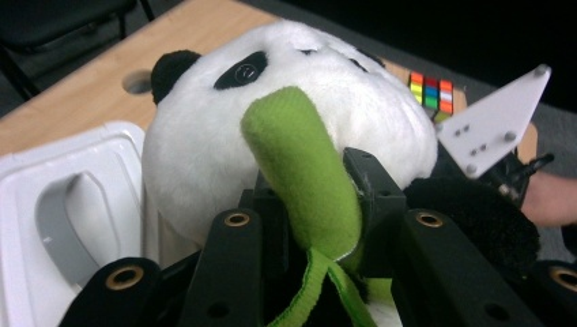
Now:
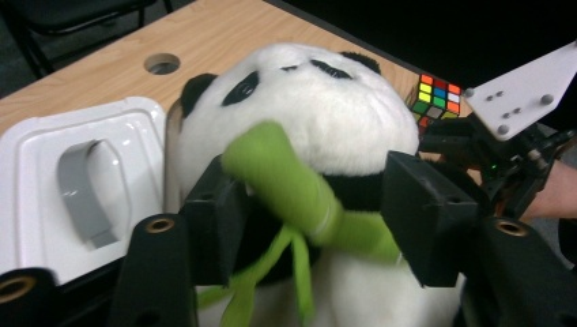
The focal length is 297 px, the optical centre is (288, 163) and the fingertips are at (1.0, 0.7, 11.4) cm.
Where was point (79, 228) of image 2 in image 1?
[64, 272]
